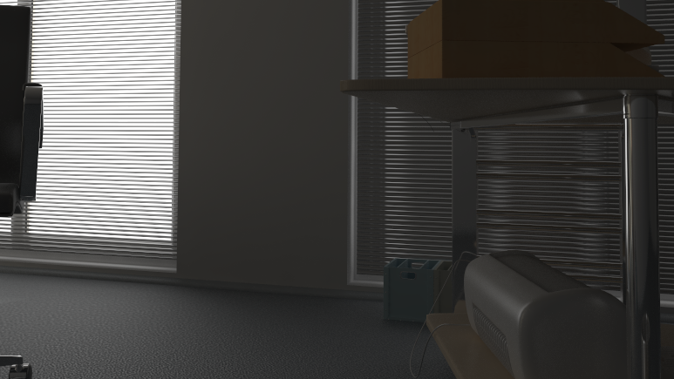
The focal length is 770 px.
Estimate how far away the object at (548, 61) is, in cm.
116.5
